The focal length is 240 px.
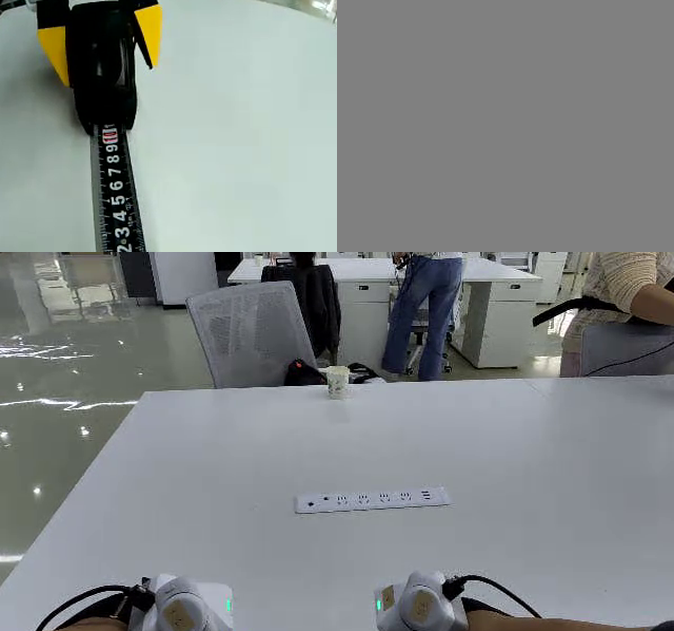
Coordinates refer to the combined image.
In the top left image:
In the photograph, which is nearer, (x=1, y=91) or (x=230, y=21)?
(x=1, y=91)

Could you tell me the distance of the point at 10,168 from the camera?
0.154 meters

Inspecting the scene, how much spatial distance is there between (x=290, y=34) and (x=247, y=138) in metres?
0.318

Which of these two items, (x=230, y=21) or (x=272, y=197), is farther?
(x=230, y=21)

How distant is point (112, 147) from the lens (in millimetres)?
161

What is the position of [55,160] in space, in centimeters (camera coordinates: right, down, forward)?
(-8.5, 2.6, 16.5)

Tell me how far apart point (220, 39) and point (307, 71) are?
139 mm

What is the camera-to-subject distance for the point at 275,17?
17.78 inches

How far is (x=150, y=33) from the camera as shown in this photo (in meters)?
0.183

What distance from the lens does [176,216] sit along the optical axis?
0.149 metres

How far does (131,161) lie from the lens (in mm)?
173

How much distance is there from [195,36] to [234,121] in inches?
6.39

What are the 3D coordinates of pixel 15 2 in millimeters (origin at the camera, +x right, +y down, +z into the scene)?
(-590, -524, 725)

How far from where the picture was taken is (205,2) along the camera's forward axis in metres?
0.437

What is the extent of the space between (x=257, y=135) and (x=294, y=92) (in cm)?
10.6

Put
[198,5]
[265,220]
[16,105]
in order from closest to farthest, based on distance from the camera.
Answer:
[265,220], [16,105], [198,5]

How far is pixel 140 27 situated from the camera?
0.583 ft
